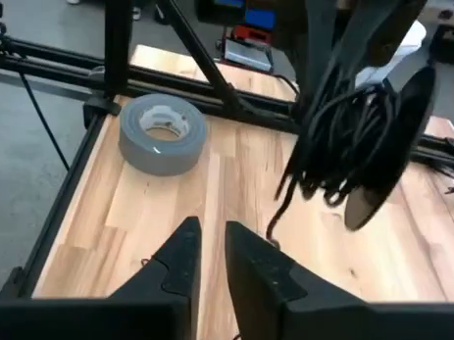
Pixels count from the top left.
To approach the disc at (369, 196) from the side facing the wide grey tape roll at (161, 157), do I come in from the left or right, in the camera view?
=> left
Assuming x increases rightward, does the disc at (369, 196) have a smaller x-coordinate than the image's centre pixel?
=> no
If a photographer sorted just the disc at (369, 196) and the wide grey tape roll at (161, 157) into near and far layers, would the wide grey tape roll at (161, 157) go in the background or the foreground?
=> the background
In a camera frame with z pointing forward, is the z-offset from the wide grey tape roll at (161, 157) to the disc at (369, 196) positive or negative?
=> negative
